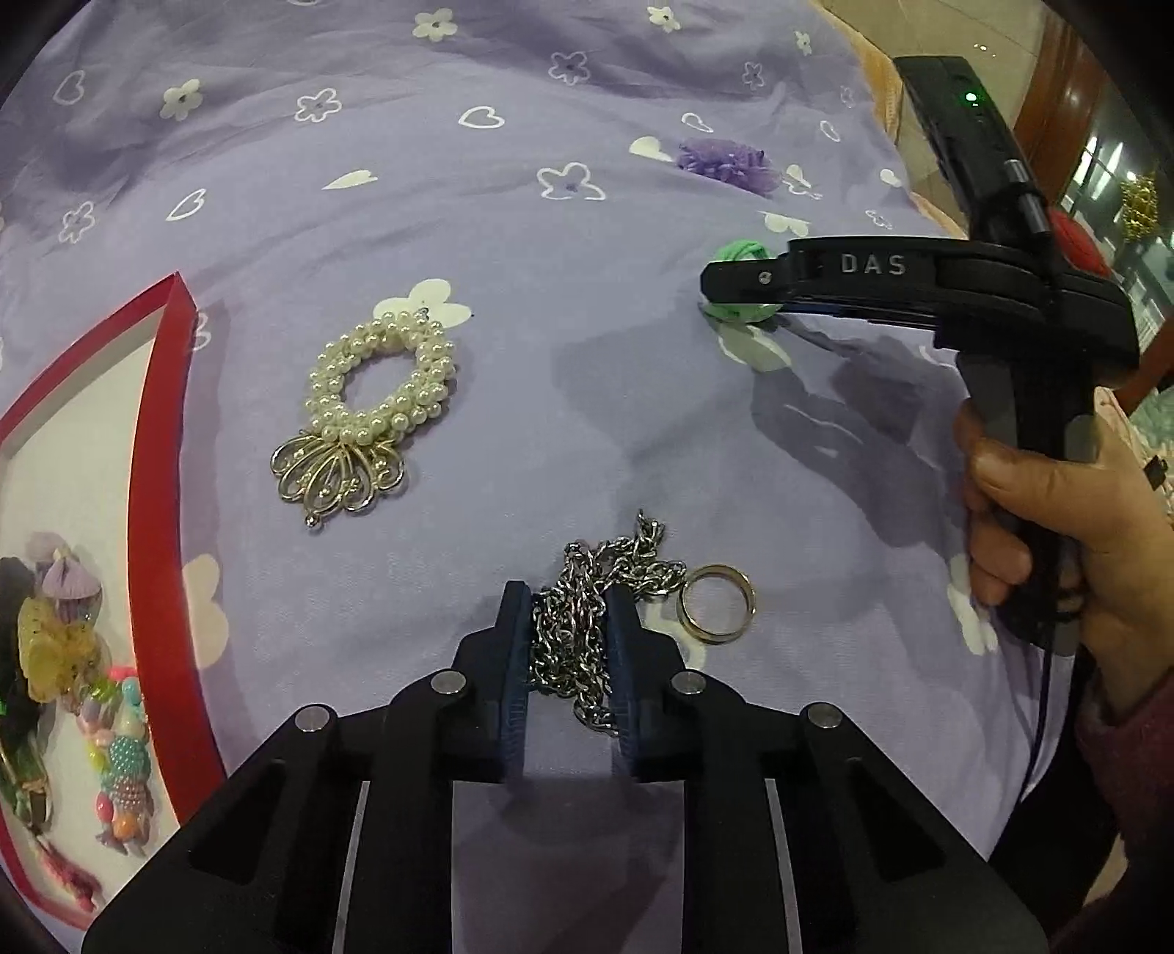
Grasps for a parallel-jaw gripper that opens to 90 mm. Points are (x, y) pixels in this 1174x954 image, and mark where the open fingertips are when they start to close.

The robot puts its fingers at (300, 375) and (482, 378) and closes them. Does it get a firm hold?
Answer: Yes

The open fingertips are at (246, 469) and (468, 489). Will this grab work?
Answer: No

